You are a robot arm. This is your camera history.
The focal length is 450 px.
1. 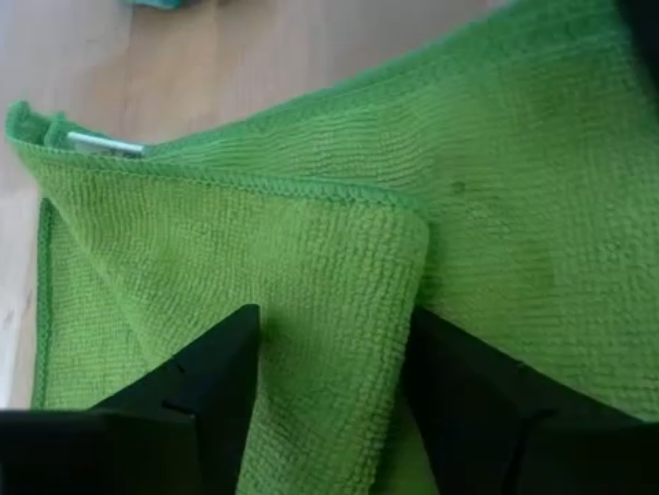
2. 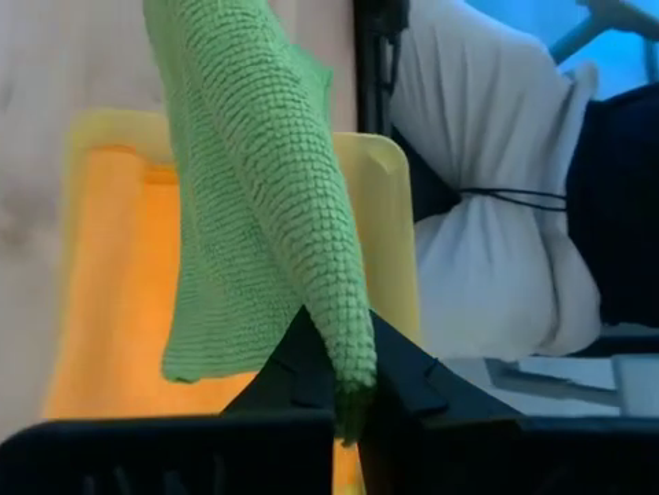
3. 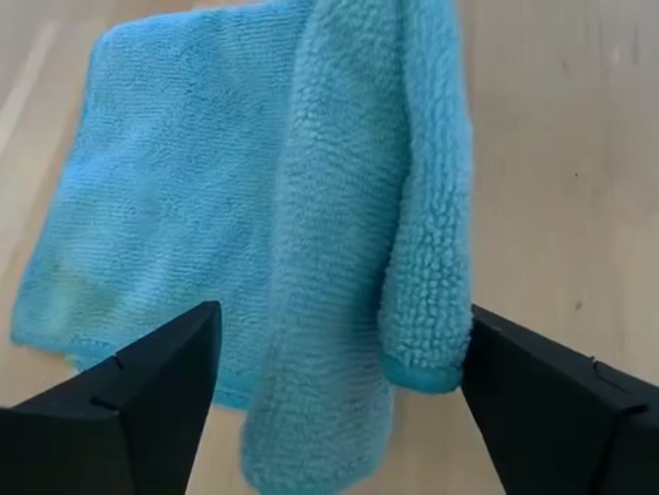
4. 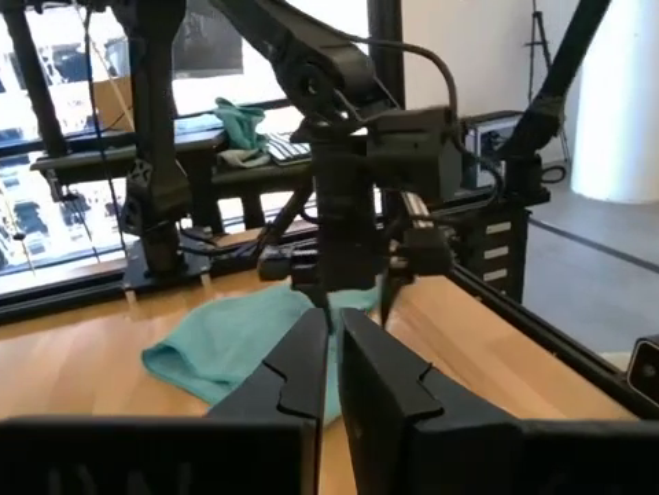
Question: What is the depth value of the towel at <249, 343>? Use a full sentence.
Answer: The towel at <249, 343> lies at roughly 445 mm from the camera.

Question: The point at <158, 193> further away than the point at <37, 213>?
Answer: No.

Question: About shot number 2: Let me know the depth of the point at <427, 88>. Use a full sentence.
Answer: The estimated depth of the point at <427, 88> from the camera is 627 mm.

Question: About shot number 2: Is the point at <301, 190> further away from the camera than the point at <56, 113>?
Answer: No.

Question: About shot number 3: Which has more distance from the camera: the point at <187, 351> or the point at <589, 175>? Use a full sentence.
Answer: Of the point at <589, 175> and the point at <187, 351>, the one with the larger depth is the point at <589, 175>.

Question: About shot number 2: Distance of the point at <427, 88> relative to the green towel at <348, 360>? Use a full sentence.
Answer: The estimated distance from the point at <427, 88> to the green towel at <348, 360> is 613 mm.

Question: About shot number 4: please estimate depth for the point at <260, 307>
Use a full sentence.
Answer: The camera sees the point at <260, 307> at a depth of 503 mm.

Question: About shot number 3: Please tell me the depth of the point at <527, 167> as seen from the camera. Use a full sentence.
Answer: The photo places the point at <527, 167> at a depth of 171 mm.

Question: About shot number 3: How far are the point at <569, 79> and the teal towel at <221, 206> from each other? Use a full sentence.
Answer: A string stretched from the point at <569, 79> to the teal towel at <221, 206> would measure 146 mm.

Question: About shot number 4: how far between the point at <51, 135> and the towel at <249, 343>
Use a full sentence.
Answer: The distance of the point at <51, 135> from the towel at <249, 343> is about 871 mm.

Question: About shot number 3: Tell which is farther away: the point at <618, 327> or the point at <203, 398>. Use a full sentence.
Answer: Of the point at <618, 327> and the point at <203, 398>, the camera is farther from the point at <618, 327>.

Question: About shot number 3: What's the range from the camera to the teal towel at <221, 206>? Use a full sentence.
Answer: The teal towel at <221, 206> appears at a camera distance of 173 mm.

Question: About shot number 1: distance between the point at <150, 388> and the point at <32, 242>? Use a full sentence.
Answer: As the crow flies, the point at <150, 388> to the point at <32, 242> is 151 mm.

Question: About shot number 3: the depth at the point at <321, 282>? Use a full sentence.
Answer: The range from the camera to the point at <321, 282> is 101 mm.

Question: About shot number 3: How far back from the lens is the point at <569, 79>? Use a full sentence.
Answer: The distance between the camera and the point at <569, 79> comes out to 183 mm.

